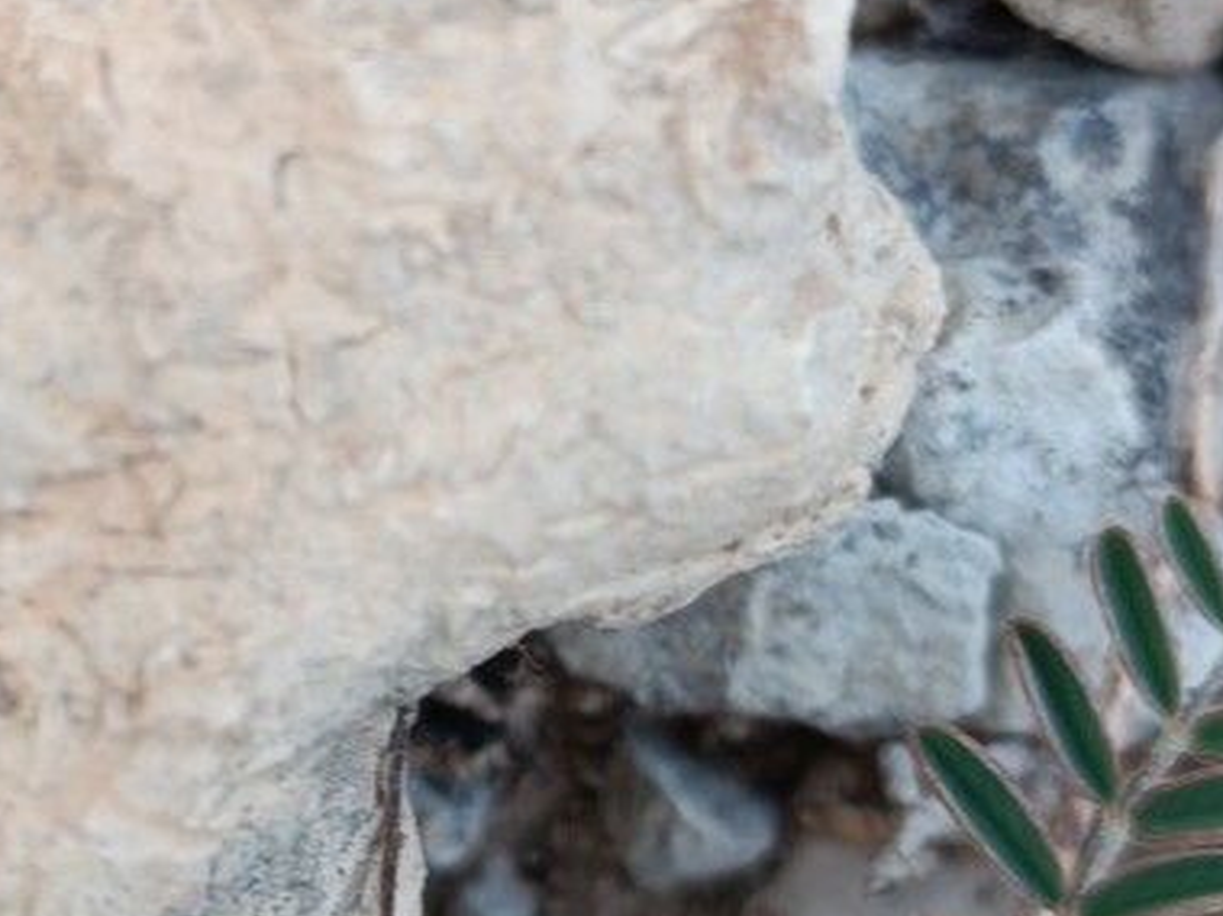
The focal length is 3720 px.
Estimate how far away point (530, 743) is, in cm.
20.2
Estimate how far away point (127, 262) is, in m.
0.142
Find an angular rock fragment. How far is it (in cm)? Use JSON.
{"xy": [20, 617], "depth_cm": 14.7}
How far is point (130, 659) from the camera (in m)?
0.145
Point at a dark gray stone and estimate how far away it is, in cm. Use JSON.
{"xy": [1053, 295], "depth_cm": 18.6}
